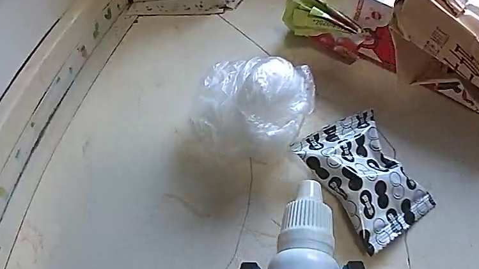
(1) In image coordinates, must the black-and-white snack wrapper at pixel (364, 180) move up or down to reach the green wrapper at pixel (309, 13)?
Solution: up
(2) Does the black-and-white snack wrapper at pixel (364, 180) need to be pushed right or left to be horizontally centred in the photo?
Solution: left
